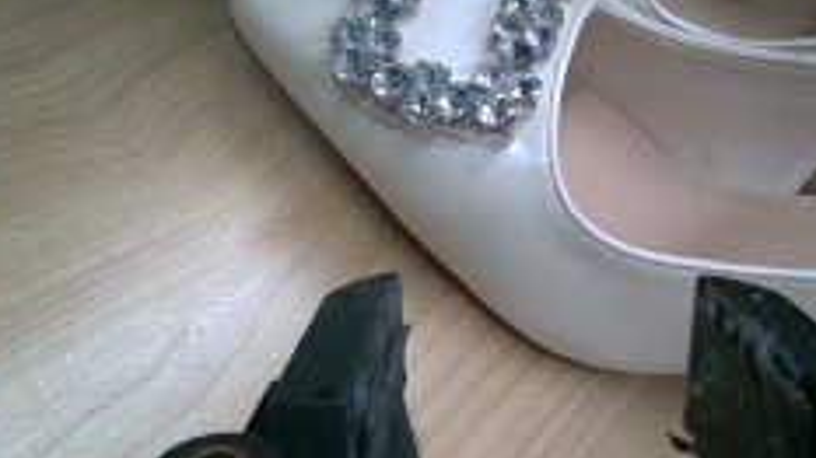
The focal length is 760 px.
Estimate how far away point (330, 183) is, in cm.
17.5
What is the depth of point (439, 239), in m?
0.159
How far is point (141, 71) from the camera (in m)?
0.165
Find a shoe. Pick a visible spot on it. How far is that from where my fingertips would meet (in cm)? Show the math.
Where the fingertips would meet: at (541, 338), depth ≈ 11.2 cm
Shoe: at (639, 176), depth ≈ 20.1 cm
Forward = object depth − fingertip depth = 20.1 − 11.2 = 8.9 cm
Right of the fingertips ≈ 3.4 cm
Down from the fingertips ≈ -4.1 cm
Straight-line distance = √(forward² + right² + down²) = √(8.9² + 3.4² + (-4.1)²) = 10.4 cm
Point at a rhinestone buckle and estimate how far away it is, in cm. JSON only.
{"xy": [474, 106], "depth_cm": 14.5}
